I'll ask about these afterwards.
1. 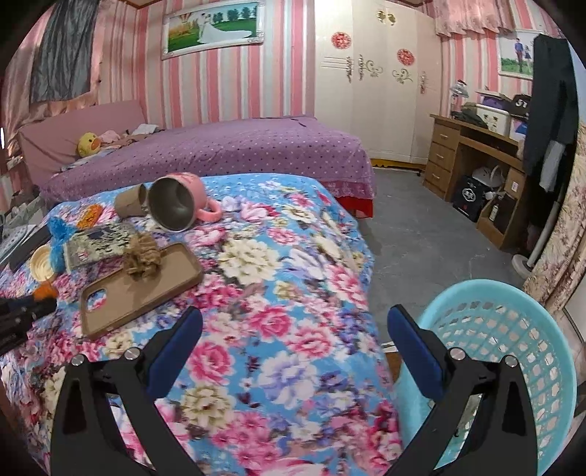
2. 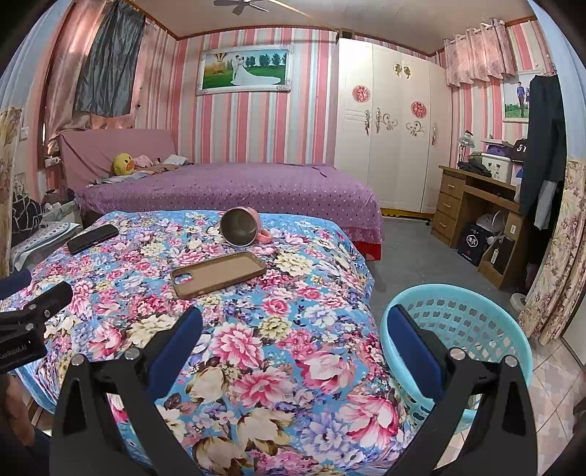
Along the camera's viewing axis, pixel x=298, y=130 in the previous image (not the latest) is 110.7 cm out.
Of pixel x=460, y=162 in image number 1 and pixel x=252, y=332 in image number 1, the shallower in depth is pixel x=252, y=332 in image number 1.
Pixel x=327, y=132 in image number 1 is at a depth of 101.4 cm.
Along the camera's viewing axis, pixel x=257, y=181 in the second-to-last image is 38.3 cm out.
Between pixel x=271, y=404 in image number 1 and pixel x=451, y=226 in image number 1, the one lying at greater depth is pixel x=451, y=226 in image number 1.
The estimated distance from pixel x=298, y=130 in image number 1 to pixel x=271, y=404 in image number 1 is 121.3 cm.
